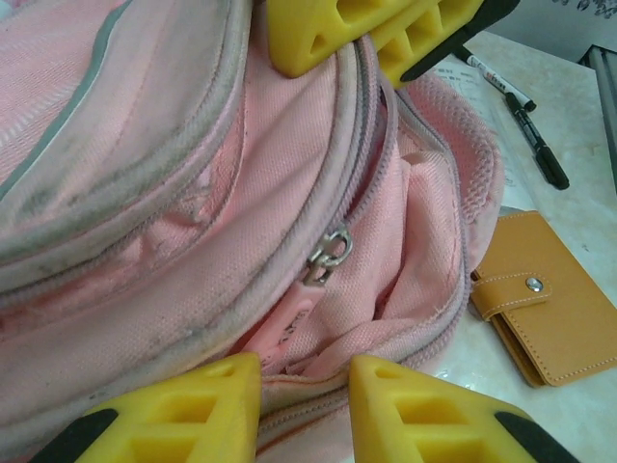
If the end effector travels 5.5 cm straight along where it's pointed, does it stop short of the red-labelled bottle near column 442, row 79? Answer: Not in view.
Locate the white-barrelled pen and estimate the distance from the camera (cm). Answer: column 492, row 77, 42 cm
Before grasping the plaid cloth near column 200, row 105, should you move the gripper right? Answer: Not visible.
